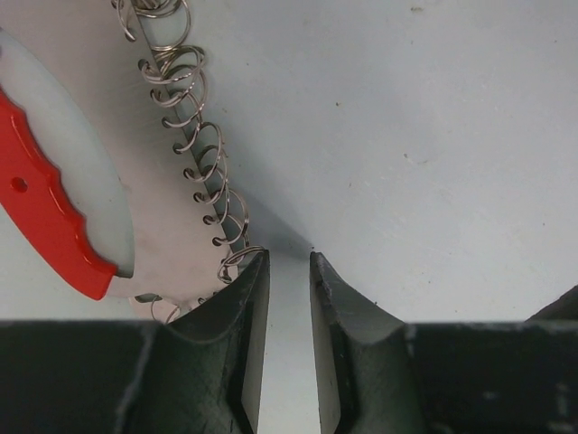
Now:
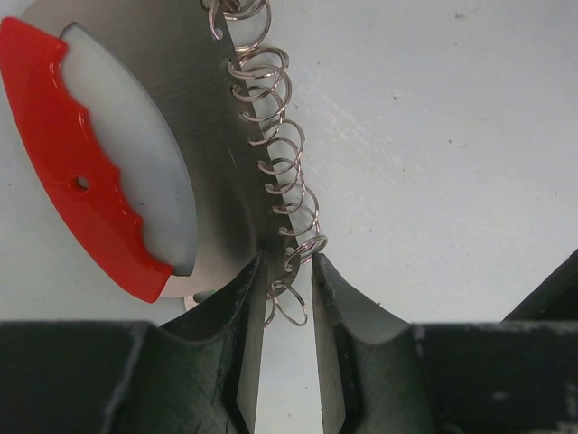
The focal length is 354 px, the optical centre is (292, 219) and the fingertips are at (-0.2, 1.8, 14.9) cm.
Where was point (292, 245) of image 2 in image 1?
[227, 254]
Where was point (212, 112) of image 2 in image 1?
[136, 117]
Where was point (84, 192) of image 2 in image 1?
[24, 191]
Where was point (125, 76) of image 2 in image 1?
[51, 79]
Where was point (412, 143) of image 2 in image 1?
[360, 155]
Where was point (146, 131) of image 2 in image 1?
[76, 134]
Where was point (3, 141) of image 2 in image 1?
out of view
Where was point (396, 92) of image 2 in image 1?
[340, 98]
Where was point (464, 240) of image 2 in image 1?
[425, 267]
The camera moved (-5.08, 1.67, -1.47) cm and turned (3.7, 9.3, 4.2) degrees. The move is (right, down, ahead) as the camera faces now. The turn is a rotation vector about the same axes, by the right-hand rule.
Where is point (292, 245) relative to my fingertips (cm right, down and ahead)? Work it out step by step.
Same point in image 1: (227, 254)
Lens distortion: small
Without the rotation = (227, 254) rotated by (-3.7, -9.3, -4.2) degrees = (168, 286)
Parallax in x = 168 - 292 = -124 px
Pixels from centre = 168 - 292 = -124 px
Depth = (focal length * move right - pixels from centre * move ahead) / parallax = (354 * (-5.08) - (-124) * (-1.47)) / (-124) = (-1798.32 - 182.28) / (-124) = -1980.6 / (-124) = 16.0 cm
Right of the camera = (x - centre x) * depth / focal length = (292 - 292) * 16.0 / 354 = 0.0 cm
Down from the camera = (y - centre y) * depth / focal length = (245 - 219) * 16.0 / 354 = 1.2 cm
Offset = (right, down, depth) - fingertips = (0.0, 1.2, 16.0) - (-0.2, 1.8, 14.9) = (0.2, -0.6, 1.1) cm
Would the fingertips close on that exact spot? maybe
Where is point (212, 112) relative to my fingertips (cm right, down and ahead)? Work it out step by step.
Same point in image 1: (136, 117)
Lens distortion: small
Without the rotation = (136, 117) rotated by (-3.7, -9.3, -4.2) degrees = (58, 148)
Parallax in x = 58 - 212 = -154 px
Pixels from centre = 58 - 292 = -234 px
Depth = (focal length * move right - pixels from centre * move ahead) / parallax = (354 * (-5.08) - (-234) * (-1.47)) / (-154) = (-1798.32 - 343.98) / (-154) = -2142.3 / (-154) = 13.9 cm
Right of the camera = (x - centre x) * depth / focal length = (212 - 292) * 13.9 / 354 = -3.1 cm
Down from the camera = (y - centre y) * depth / focal length = (112 - 219) * 13.9 / 354 = -4.2 cm
Offset = (right, down, depth) - fingertips = (-3.1, -4.2, 13.9) - (-0.2, 1.8, 14.9) = (-2.9, -6.0, -1.0) cm
Would the fingertips close on that exact spot? no
